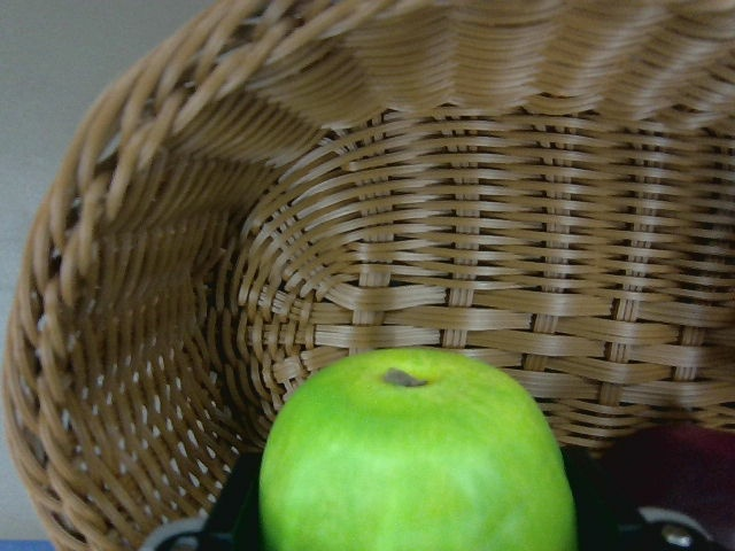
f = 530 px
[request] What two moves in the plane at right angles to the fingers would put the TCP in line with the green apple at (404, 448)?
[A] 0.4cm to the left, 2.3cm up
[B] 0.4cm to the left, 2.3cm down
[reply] [A] 0.4cm to the left, 2.3cm up
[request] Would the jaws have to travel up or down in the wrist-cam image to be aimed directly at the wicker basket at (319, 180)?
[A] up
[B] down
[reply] [A] up
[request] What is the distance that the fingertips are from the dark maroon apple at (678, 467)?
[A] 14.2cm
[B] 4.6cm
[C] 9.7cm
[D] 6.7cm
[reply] [C] 9.7cm
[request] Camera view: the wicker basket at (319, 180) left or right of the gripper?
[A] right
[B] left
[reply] [B] left
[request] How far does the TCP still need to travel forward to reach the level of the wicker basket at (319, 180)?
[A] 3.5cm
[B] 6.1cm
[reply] [A] 3.5cm
